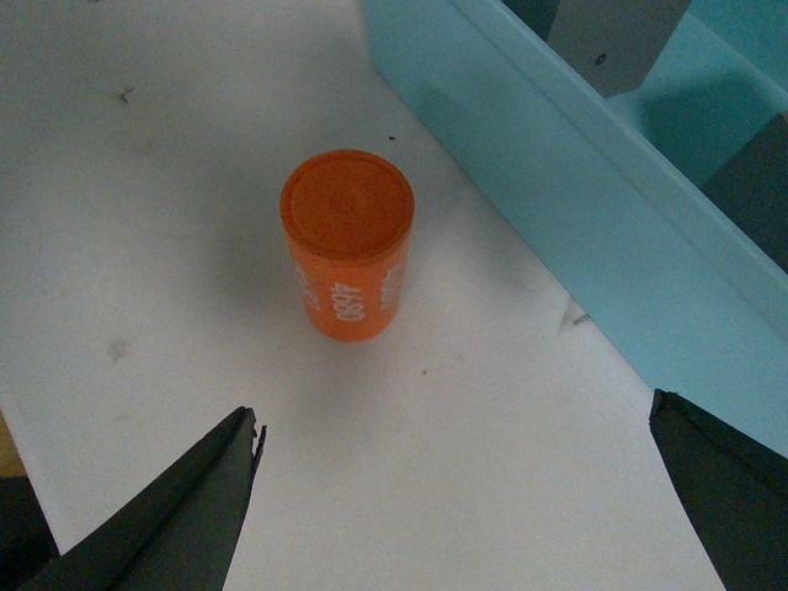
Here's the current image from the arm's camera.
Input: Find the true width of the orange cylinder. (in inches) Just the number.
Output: 1.5
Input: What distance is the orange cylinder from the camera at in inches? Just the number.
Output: 6.6
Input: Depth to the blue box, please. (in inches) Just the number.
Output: 6.8
